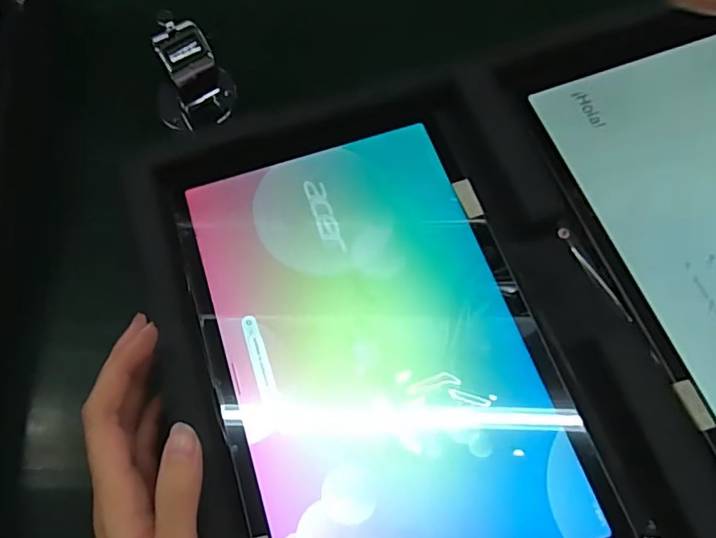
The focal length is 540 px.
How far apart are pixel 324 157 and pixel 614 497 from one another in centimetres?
23.0

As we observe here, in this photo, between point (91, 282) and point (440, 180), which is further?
point (91, 282)

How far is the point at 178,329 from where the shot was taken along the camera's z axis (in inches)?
10.52

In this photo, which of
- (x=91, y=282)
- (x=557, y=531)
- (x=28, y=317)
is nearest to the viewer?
(x=557, y=531)

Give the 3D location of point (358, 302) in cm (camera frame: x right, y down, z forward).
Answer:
(-0.1, 1.8, 29.2)

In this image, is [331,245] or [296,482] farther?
[331,245]

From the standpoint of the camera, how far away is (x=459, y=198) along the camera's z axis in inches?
12.64

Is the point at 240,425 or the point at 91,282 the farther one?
the point at 91,282

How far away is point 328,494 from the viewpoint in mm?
251

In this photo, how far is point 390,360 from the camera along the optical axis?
0.279 m

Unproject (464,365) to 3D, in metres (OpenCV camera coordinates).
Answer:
(0.052, 0.049, 0.279)

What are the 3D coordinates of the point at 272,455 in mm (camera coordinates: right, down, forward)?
(-42, 91, 256)

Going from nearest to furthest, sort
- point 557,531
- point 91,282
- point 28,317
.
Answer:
point 557,531 → point 28,317 → point 91,282

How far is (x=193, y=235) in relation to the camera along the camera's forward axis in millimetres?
301

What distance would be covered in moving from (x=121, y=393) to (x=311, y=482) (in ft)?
0.324

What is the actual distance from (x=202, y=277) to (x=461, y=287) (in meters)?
0.140

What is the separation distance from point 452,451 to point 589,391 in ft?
0.240

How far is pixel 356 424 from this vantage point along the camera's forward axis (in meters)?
0.265

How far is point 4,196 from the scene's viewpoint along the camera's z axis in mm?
303

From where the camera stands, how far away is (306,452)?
0.258 meters

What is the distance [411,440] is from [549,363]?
80 mm

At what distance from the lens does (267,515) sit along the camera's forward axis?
24.4cm

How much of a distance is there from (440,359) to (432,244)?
0.214 feet
